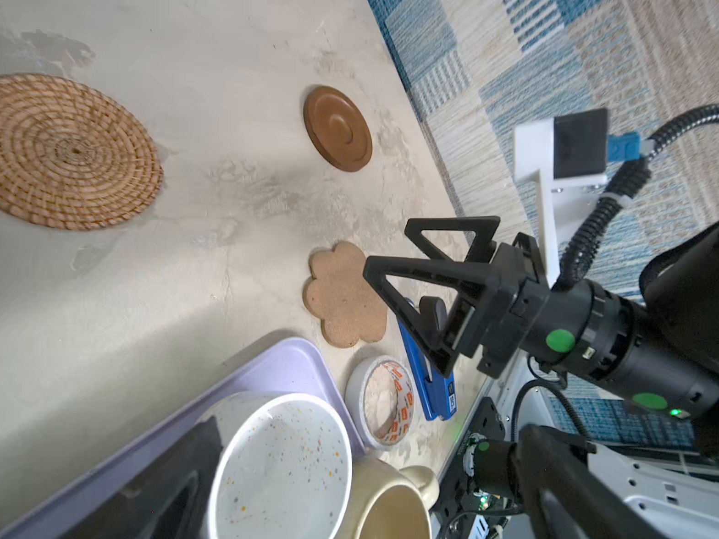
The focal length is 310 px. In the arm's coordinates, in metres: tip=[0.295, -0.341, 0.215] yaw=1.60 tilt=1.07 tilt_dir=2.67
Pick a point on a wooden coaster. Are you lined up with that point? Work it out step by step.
Wooden coaster: pixel (52, 151)
Spot straight below the gripper: (238, 431)
Gap right in the image ≈ -0.122 m
Gap up in the image ≈ 0.163 m
Image right, in the arm's axes = (cos(yaw), sin(yaw)) = (cos(1.60), sin(1.60)) = (-0.029, 1.000)
Image up, in the arm's axes = (-sin(yaw), cos(yaw)) = (-1.000, -0.029)
Move = gap right × image right + gap up × image up = -0.122 × (-0.029, 1.000) + 0.163 × (-1.000, -0.029) = (-0.159, -0.127) m
New position = tip + move = (0.295, -0.341) + (-0.159, -0.127) = (0.136, -0.468) m
Distance to move = √((-0.159)² + (-0.127)²) = 0.203 m
Lined up (within 0.02 m)? 0.203 ≥ 0.02, so no
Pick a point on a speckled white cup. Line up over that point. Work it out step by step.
Speckled white cup: pixel (282, 480)
Spot straight below the gripper: (238, 431)
Gap right in the image ≈ 0.069 m
Gap up in the image ≈ -0.038 m
Image right, in the arm's axes = (cos(yaw), sin(yaw)) = (cos(1.60), sin(1.60)) = (-0.029, 1.000)
Image up, in the arm's axes = (-sin(yaw), cos(yaw)) = (-1.000, -0.029)
Move = gap right × image right + gap up × image up = 0.069 × (-0.029, 1.000) + (-0.038) × (-1.000, -0.029) = (0.036, 0.070) m
New position = tip + move = (0.295, -0.341) + (0.036, 0.070) = (0.331, -0.271) m
Distance to move = √(0.036² + 0.070²) = 0.079 m
Lined up already (within 0.02 m)? 0.079 ≥ 0.02, so no
